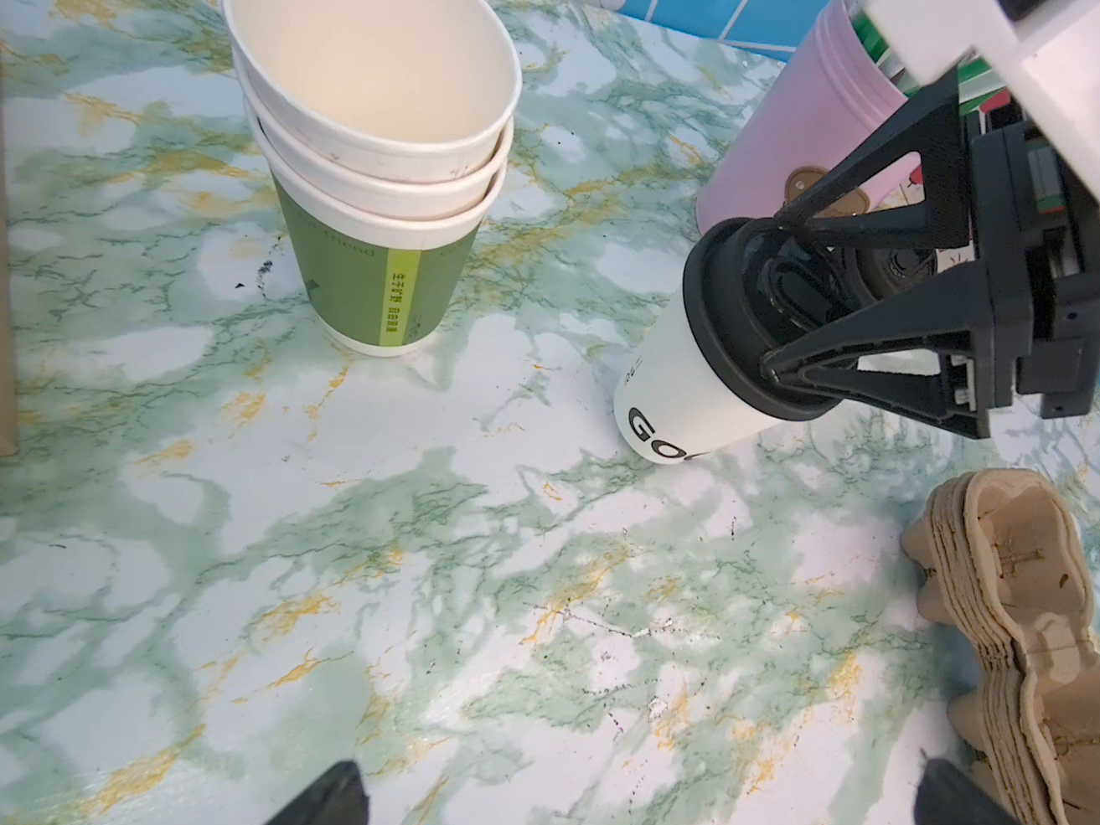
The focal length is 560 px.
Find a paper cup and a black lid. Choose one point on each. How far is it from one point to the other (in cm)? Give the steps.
Paper cup: pixel (388, 78), depth ≈ 22.8 cm
Black lid: pixel (762, 281), depth ≈ 22.6 cm
Difference in the image plane ≈ 17.1 cm
Depth difference = 22.8 − 22.6 = 0.2 cm
Straight-line distance = √(difference in the image plane² + depth difference²) = √(17.1² + 0.2²) = 17.1 cm
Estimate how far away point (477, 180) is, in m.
0.20
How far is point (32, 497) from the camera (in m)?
0.22
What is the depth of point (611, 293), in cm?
37.5
